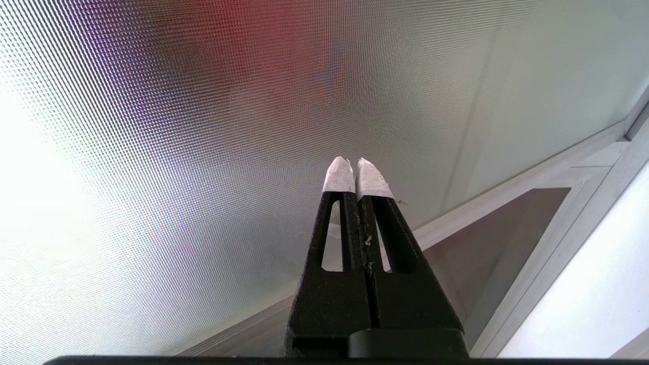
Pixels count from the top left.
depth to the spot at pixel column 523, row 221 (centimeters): 46
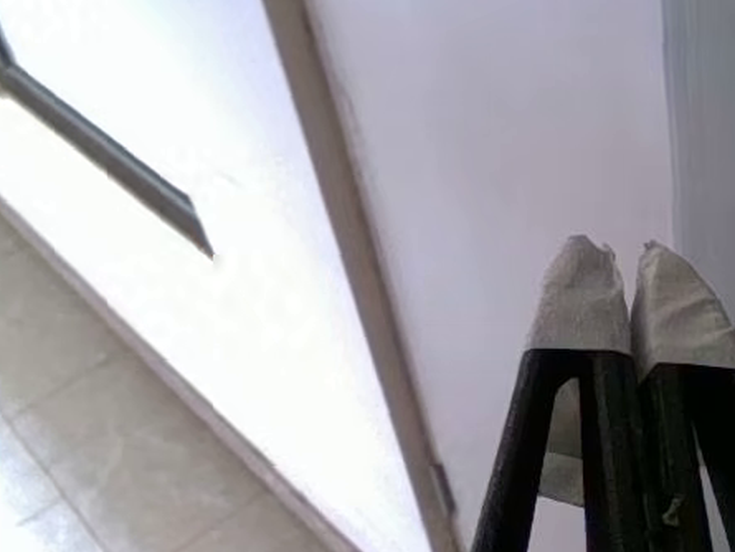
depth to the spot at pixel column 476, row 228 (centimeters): 84
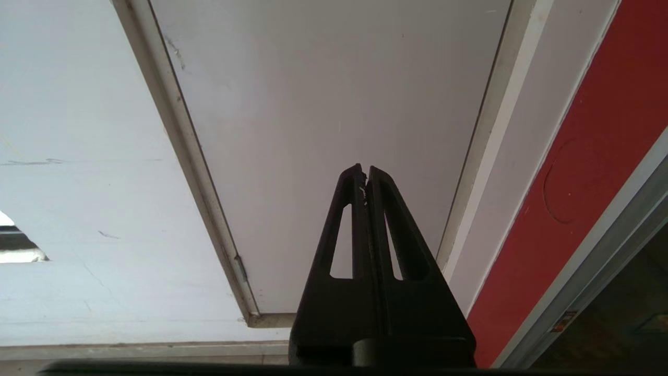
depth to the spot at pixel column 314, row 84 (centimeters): 55
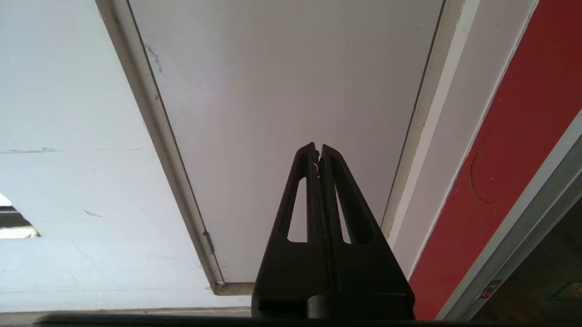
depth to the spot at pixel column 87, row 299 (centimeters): 107
